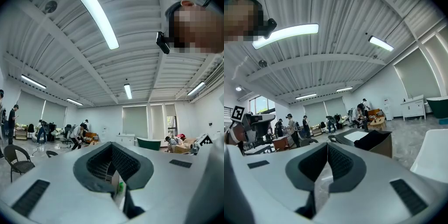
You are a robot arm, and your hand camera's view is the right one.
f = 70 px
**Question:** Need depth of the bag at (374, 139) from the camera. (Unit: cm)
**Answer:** 61.0 centimeters.

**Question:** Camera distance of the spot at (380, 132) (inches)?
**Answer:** 30.1 inches.

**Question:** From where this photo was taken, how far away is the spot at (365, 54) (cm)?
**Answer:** 191.1 centimeters.

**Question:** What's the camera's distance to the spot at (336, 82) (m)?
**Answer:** 3.649 meters.

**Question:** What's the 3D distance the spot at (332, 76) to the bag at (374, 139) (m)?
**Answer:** 3.091 meters.

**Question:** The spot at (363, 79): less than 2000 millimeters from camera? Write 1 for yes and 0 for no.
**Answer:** 0

